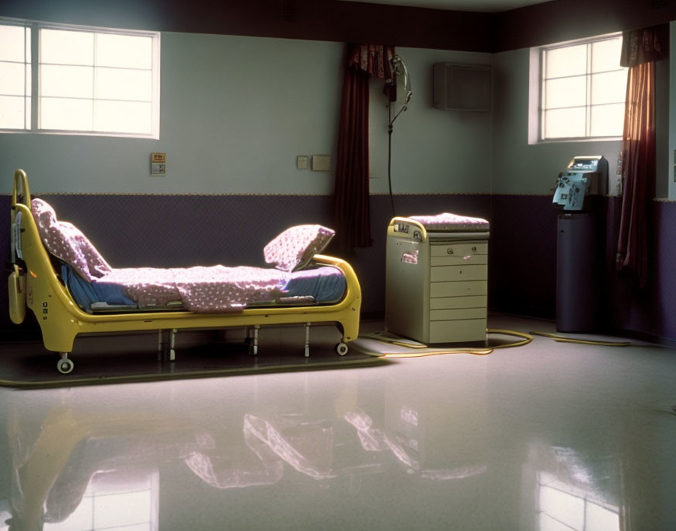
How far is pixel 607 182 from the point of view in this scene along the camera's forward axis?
700 cm

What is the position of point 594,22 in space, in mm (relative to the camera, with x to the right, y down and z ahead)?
(2156, -2042, 7063)

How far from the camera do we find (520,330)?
286 inches

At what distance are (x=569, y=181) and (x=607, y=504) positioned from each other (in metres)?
4.17

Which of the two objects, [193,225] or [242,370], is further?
[193,225]

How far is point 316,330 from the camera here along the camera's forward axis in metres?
7.35

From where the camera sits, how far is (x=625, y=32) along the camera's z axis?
266 inches

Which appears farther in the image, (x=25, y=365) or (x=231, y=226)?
(x=231, y=226)

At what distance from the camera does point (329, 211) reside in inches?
297

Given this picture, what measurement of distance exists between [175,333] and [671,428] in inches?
128

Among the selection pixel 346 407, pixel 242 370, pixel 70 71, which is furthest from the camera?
pixel 70 71

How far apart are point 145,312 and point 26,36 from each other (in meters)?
2.60

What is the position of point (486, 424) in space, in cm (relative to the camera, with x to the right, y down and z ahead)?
(77, 82, 437)

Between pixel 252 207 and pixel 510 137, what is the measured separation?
2590 mm

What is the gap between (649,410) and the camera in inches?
182

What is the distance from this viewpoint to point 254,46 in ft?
23.5

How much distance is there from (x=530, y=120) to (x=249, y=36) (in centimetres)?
269

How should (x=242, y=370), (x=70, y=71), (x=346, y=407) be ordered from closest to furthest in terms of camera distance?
(x=346, y=407)
(x=242, y=370)
(x=70, y=71)

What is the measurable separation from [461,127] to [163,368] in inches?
154

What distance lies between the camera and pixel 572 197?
22.7 feet

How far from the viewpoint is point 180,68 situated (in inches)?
273

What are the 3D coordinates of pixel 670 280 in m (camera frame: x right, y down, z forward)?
(2.59, 0.12, 6.55)
